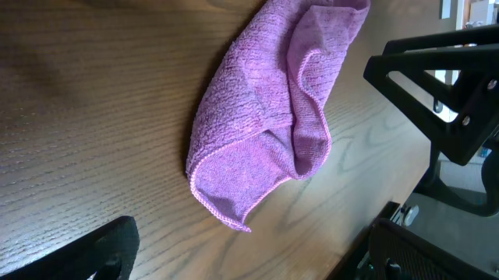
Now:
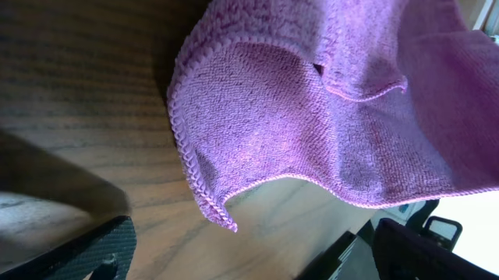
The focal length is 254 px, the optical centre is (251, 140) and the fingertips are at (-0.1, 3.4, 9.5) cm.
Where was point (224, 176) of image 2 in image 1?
[237, 202]
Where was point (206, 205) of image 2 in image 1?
[228, 225]
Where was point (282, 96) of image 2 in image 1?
[248, 147]
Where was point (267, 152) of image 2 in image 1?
[259, 177]
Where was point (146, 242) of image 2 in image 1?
[202, 255]
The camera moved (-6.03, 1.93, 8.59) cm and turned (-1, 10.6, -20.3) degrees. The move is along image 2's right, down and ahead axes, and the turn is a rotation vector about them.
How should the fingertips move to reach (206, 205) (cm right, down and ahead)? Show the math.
Same point in image 1: (228, 225)
Lens distortion: small
With the camera's turn undone = (228, 225) rotated by (1, -10.6, 20.3) degrees = (152, 202)
Parallax in x = 152 - 206 = -54 px
Pixels from centre = 152 - 251 = -99 px
Depth = (focal length · move right - pixels from centre · move ahead) / parallax = (254 · (-6.03) - (-99) · 8.59) / (-54) = (-1531.62 - (-850.41)) / (-54) = -681.21 / (-54) = 12.6 cm
Right of the camera = (x - centre x) · depth / focal length = (206 - 251) · 12.6 / 254 = -2.2 cm
Down from the camera = (y - centre y) · depth / focal length = (205 - 140) · 12.6 / 254 = 3.2 cm
From the fingertips = (right, down, depth) - fingertips = (-2.2, 3.2, 12.6) - (-0.1, 3.4, 9.5) = (-2.1, -0.2, 3.1) cm
Between the fingers? no
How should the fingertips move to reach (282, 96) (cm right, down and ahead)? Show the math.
Same point in image 1: (248, 147)
Lens distortion: small
With the camera's turn undone = (248, 147) rotated by (1, -10.6, 20.3) degrees = (200, 133)
Parallax in x = 200 - 282 = -82 px
Pixels from centre = 200 - 251 = -51 px
Depth = (focal length · move right - pixels from centre · move ahead) / parallax = (254 · (-6.03) - (-51) · 8.59) / (-82) = (-1531.62 - (-438.09)) / (-82) = -1093.53 / (-82) = 13.3 cm
Right of the camera = (x - centre x) · depth / focal length = (282 - 251) · 13.3 / 254 = 1.6 cm
Down from the camera = (y - centre y) · depth / focal length = (96 - 140) · 13.3 / 254 = -2.3 cm
From the fingertips = (right, down, depth) - fingertips = (1.6, -2.3, 13.3) - (-0.1, 3.4, 9.5) = (1.7, -5.7, 3.8) cm
Between the fingers? no
